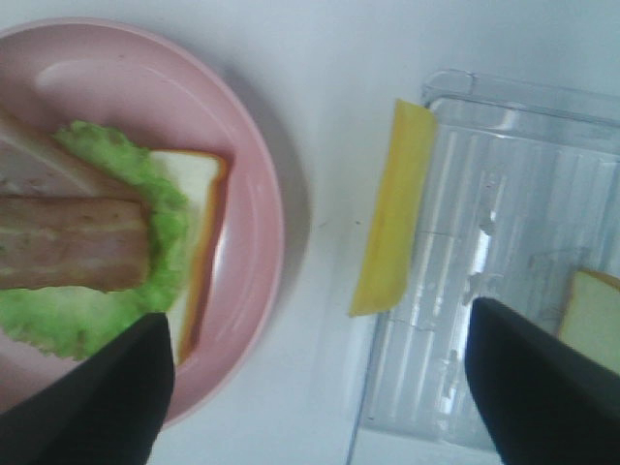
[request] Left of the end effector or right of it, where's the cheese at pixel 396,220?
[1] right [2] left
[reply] 1
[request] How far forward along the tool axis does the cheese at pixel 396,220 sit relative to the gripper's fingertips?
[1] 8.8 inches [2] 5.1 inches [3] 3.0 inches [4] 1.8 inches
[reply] 3
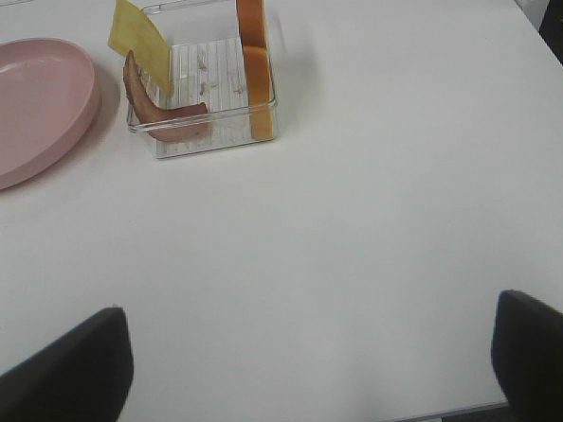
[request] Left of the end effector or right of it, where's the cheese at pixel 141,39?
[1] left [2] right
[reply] 1
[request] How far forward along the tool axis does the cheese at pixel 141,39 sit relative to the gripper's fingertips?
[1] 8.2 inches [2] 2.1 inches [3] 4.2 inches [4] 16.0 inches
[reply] 4
